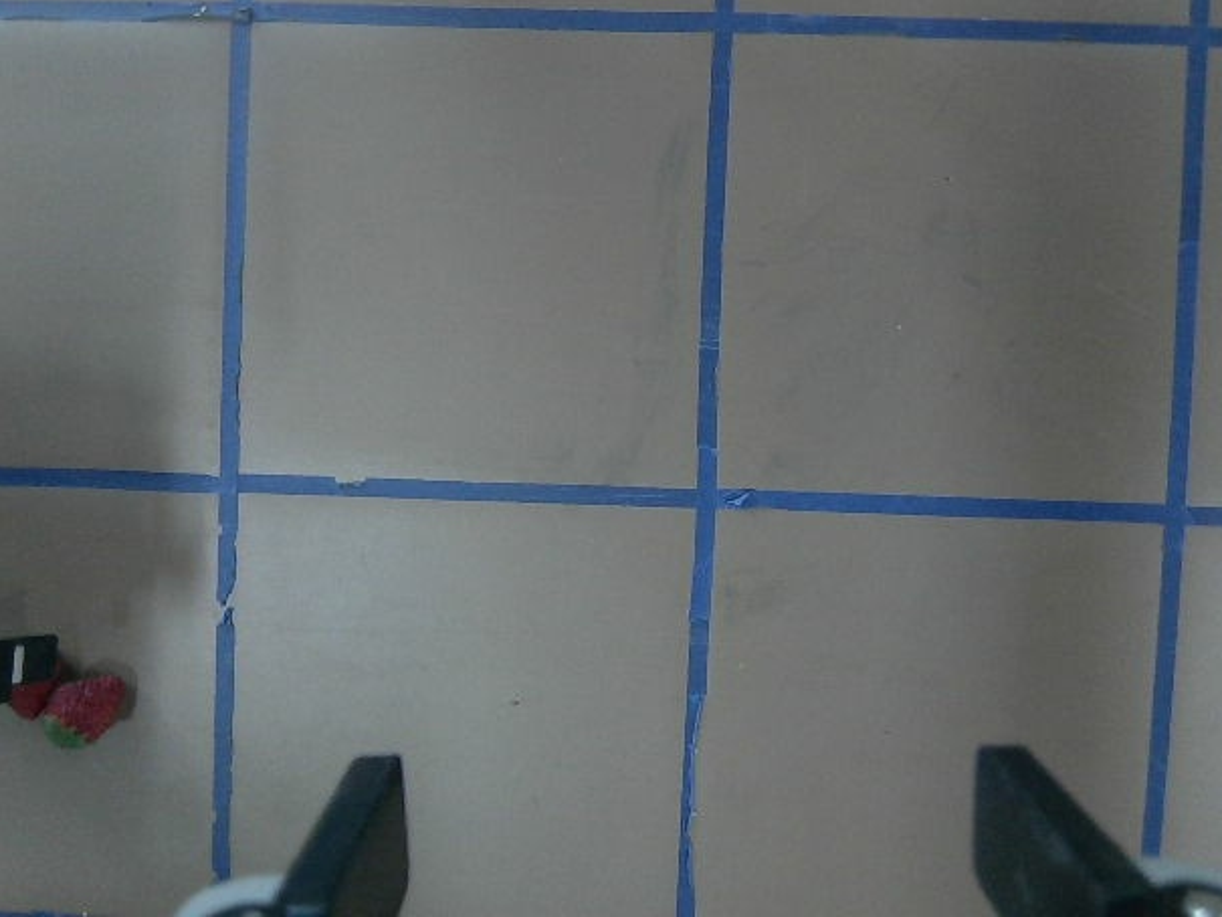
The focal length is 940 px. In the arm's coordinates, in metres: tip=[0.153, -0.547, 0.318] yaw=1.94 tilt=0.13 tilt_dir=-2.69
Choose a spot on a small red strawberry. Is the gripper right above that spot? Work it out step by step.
Small red strawberry: at (81, 709)
Spot straight below the gripper: (651, 562)
Error right in the image ≈ -0.284 m
Error up in the image ≈ -0.065 m
Image right, in the arm's axes = (cos(yaw), sin(yaw)) = (cos(1.94), sin(1.94)) = (-0.361, 0.933)
Image up, in the arm's axes = (-sin(yaw), cos(yaw)) = (-0.933, -0.361)
Move = error right · image right + error up · image up = -0.284 · (-0.361, 0.933) + (-0.065) · (-0.933, -0.361) = (0.163, -0.242) m
New position = tip + move = (0.153, -0.547) + (0.163, -0.242) = (0.316, -0.789) m
Distance to move = √(0.163² + (-0.242)²) = 0.292 m
Lined up (within 0.02 m)? 0.292 ≥ 0.02, so no
